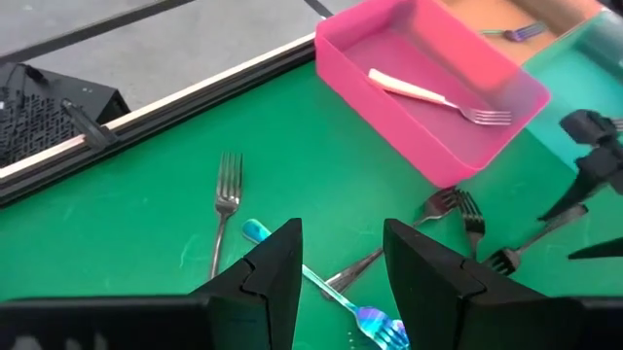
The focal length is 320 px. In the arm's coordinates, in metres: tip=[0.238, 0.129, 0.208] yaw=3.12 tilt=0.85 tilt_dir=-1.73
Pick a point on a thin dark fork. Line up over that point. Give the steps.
Thin dark fork: at (230, 168)
Going straight down, the gripper lands at: (291, 304)
Error right in the image ≈ -0.073 m
Error up in the image ≈ 0.136 m
Image right, in the arm's axes = (cos(yaw), sin(yaw)) = (cos(3.12), sin(3.12)) = (-1.000, 0.022)
Image up, in the arm's axes = (-sin(yaw), cos(yaw)) = (-0.022, -1.000)
Move = error right * image right + error up * image up = -0.073 * (-1.000, 0.022) + 0.136 * (-0.022, -1.000) = (0.070, -0.138) m
New position = tip + move = (0.238, 0.129) + (0.070, -0.138) = (0.308, -0.009) m
Distance to move = sqrt(0.070^2 + (-0.138)^2) = 0.155 m
Lined up already (within 0.02 m)? 0.155 >= 0.02, so no
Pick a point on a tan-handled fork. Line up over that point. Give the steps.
Tan-handled fork: at (496, 118)
Going straight down, the gripper lands at: (291, 304)
Error right in the image ≈ 0.275 m
Error up in the image ≈ 0.244 m
Image right, in the arm's axes = (cos(yaw), sin(yaw)) = (cos(3.12), sin(3.12)) = (-1.000, 0.022)
Image up, in the arm's axes = (-sin(yaw), cos(yaw)) = (-0.022, -1.000)
Move = error right * image right + error up * image up = 0.275 * (-1.000, 0.022) + 0.244 * (-0.022, -1.000) = (-0.280, -0.238) m
New position = tip + move = (0.238, 0.129) + (-0.280, -0.238) = (-0.042, -0.109) m
Distance to move = sqrt((-0.280)^2 + (-0.238)^2) = 0.367 m
Lined up already (within 0.02 m)? 0.367 >= 0.02, so no
